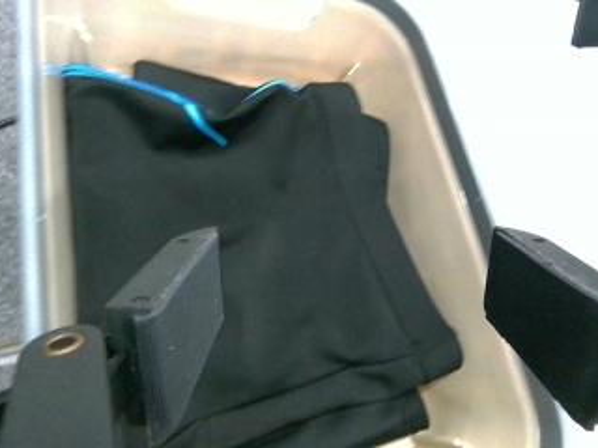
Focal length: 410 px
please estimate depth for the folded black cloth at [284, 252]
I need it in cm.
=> 21.9 cm
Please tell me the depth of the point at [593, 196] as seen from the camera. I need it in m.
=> 0.410 m
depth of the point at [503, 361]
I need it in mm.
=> 192 mm
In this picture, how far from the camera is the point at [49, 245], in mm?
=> 130 mm
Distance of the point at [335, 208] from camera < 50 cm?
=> yes
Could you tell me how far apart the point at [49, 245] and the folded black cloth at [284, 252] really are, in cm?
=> 11.4 cm
